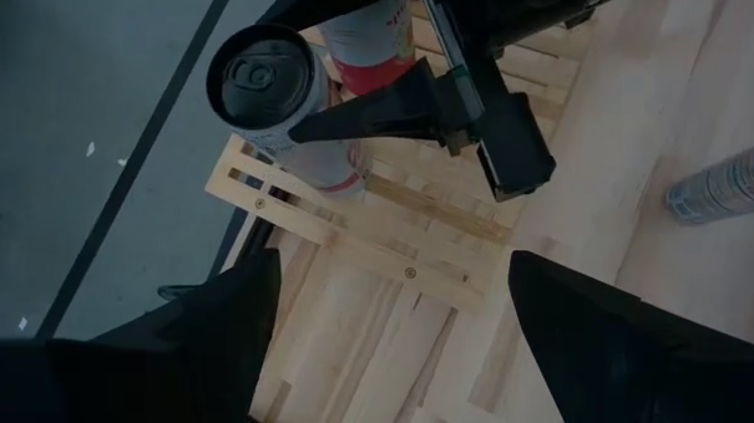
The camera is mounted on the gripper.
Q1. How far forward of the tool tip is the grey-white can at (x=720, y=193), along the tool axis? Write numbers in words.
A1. Twenty-four centimetres

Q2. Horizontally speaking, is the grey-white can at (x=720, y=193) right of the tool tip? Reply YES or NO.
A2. YES

